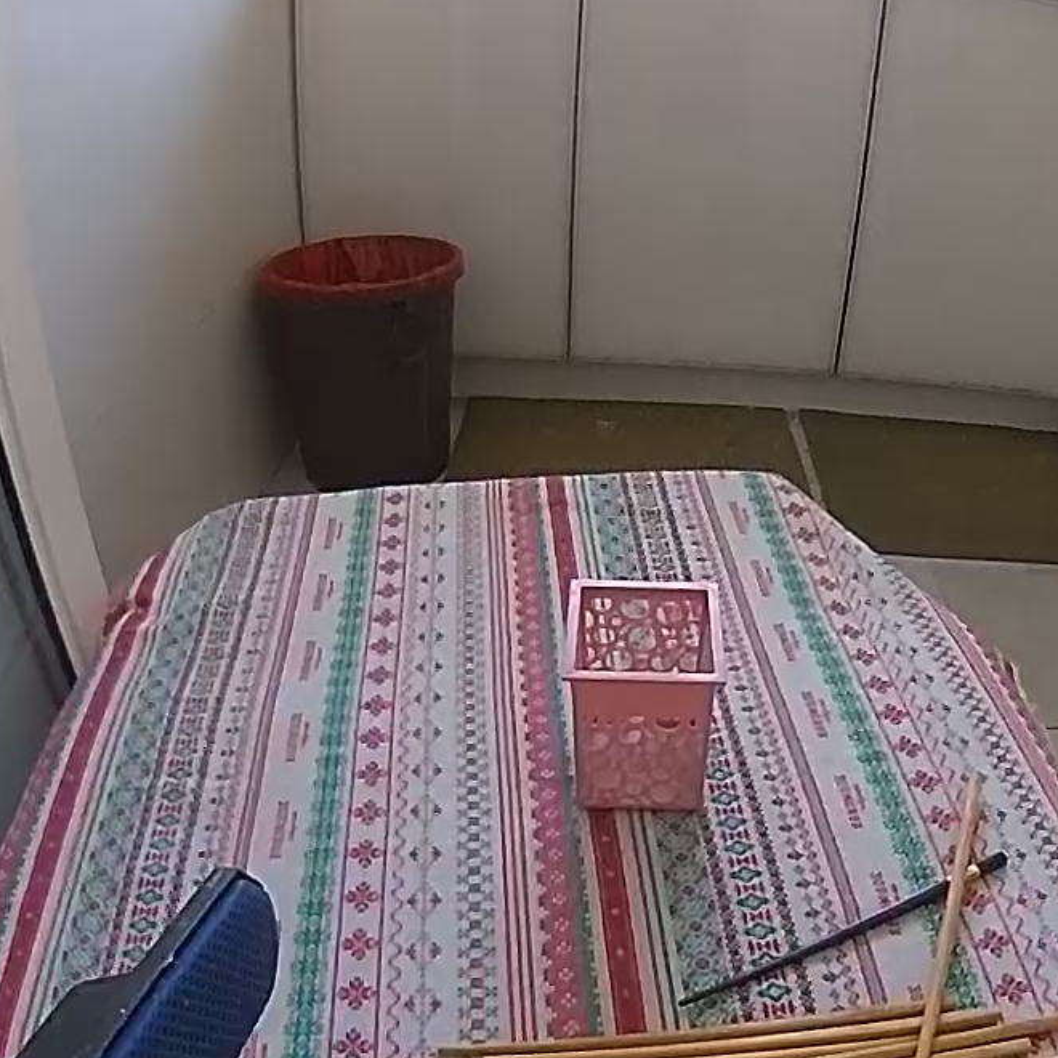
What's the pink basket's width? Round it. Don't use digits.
Seven centimetres

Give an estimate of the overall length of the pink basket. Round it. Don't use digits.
Twelve centimetres

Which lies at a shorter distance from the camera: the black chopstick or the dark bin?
The black chopstick

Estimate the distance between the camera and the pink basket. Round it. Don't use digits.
Fifty-three centimetres

